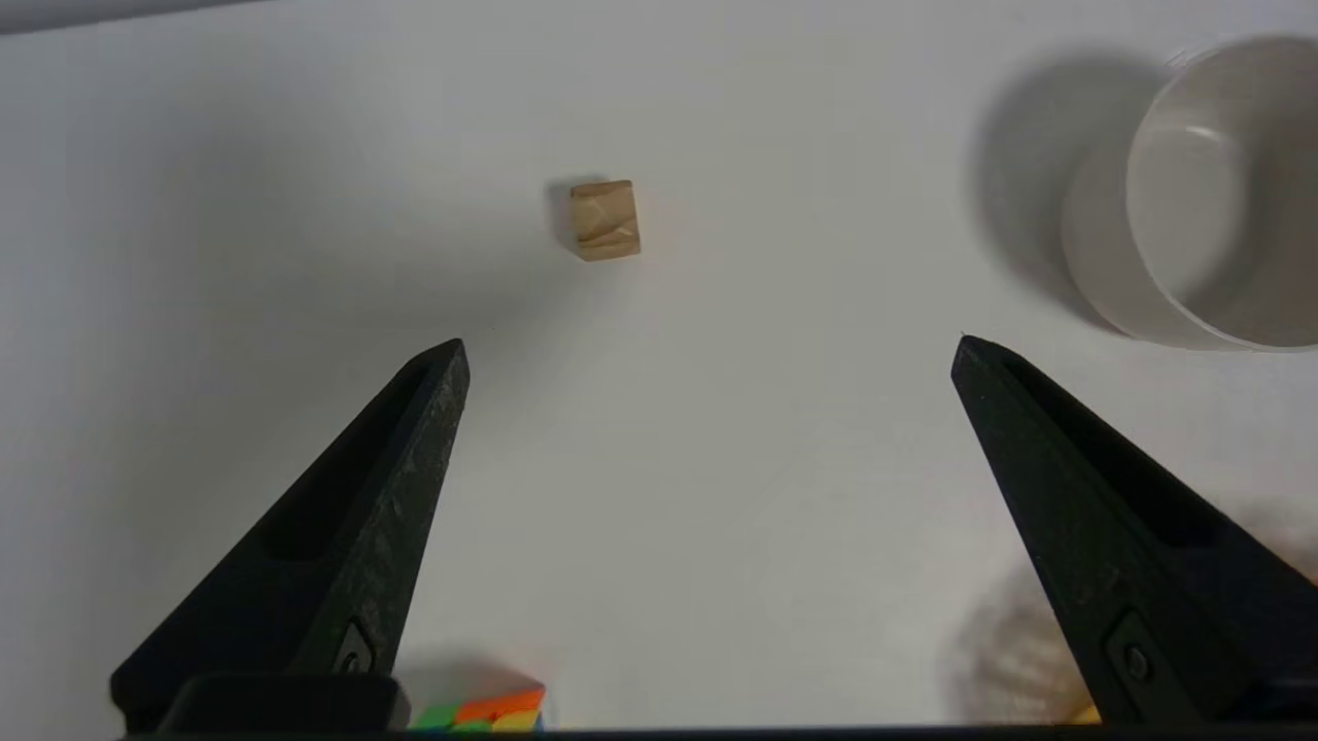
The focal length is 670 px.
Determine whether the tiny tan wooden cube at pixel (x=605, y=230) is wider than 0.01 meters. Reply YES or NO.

YES

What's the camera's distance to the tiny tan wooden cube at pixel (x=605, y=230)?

26.4 centimeters

